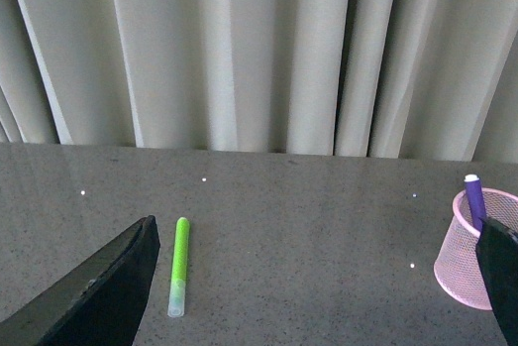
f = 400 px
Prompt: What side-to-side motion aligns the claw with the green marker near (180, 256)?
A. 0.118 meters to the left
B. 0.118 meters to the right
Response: A

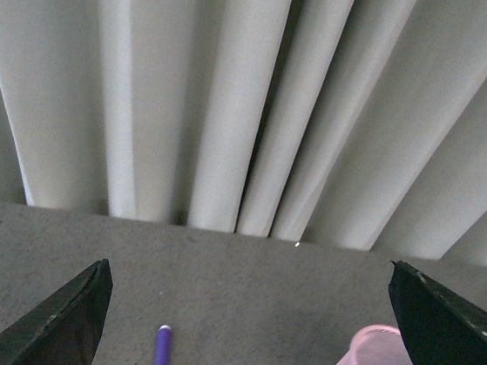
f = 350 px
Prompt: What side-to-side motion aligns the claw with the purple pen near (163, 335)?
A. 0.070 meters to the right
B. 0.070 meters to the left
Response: B

